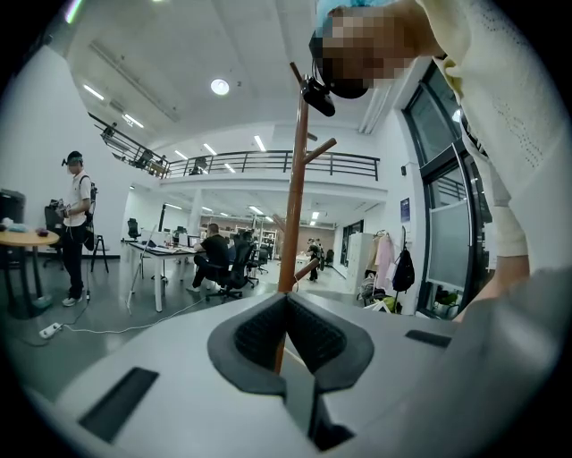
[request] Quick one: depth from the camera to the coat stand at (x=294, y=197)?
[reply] 0.30 metres
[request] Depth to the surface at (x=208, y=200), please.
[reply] 4.59 metres
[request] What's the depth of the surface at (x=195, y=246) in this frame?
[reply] 1.96 metres
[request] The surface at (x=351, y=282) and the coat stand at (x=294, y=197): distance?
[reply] 4.28 metres
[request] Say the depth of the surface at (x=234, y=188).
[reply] 3.79 metres
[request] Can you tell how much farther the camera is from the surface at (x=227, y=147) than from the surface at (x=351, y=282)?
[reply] 0.87 metres
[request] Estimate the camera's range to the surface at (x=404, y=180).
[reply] 2.45 metres
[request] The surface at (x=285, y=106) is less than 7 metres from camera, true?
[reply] yes
